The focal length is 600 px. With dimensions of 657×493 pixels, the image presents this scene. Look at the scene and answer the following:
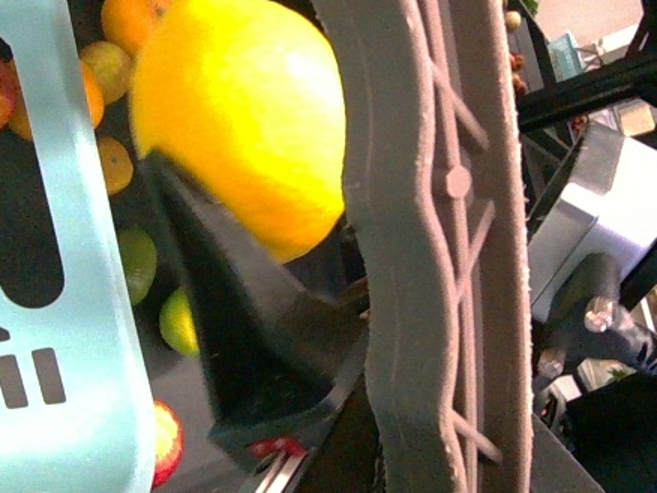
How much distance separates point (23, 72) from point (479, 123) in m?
0.208

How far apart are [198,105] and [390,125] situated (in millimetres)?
92

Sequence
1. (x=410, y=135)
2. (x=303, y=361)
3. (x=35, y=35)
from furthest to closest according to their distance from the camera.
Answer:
(x=35, y=35), (x=303, y=361), (x=410, y=135)

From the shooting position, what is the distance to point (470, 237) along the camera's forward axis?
2.64 inches

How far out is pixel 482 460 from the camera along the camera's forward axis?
0.067 metres

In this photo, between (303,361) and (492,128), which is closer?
(492,128)

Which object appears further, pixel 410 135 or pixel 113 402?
pixel 113 402

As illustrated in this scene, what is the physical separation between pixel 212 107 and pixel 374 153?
8.9cm

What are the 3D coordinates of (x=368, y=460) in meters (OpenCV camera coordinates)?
(0.005, 0.025, 0.069)

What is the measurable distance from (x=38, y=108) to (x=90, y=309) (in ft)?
0.253

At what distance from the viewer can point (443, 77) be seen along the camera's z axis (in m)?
0.065

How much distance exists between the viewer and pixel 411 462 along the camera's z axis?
0.213 ft

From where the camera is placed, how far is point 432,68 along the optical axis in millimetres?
64

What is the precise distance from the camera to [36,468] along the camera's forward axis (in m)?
0.250

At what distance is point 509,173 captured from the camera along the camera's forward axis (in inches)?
2.63

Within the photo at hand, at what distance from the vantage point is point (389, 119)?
64 millimetres

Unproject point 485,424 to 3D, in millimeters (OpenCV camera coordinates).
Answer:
(18, 21, 69)

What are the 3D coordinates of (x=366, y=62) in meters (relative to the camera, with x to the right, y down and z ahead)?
(0.004, -0.020, 0.065)

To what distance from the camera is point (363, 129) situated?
0.066 m

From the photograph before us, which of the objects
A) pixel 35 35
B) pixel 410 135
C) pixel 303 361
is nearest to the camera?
pixel 410 135

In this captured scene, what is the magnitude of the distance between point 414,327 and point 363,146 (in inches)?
0.81

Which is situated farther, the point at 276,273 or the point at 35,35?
the point at 35,35
